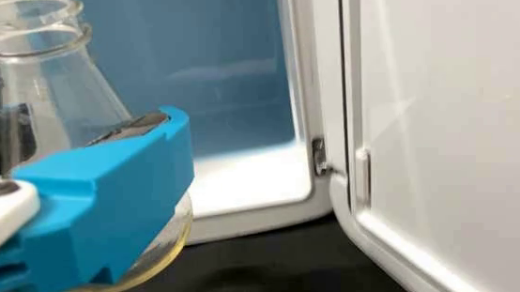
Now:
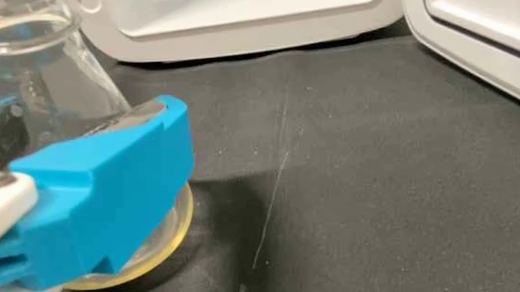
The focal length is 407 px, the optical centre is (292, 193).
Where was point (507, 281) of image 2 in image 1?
out of view
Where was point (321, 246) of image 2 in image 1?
out of view
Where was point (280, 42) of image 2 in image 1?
[219, 233]
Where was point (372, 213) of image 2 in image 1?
out of view
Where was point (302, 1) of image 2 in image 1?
[239, 194]
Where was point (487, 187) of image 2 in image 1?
out of view
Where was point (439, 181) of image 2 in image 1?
out of view
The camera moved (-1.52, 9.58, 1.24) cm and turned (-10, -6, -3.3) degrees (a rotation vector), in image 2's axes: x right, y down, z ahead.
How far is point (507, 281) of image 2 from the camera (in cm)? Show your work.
Match in image 1: out of view, so can't triangulate
Estimated depth: about 17.0 cm
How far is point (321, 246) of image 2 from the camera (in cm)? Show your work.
Match in image 1: out of view, so can't triangulate
Estimated depth: about 19.7 cm
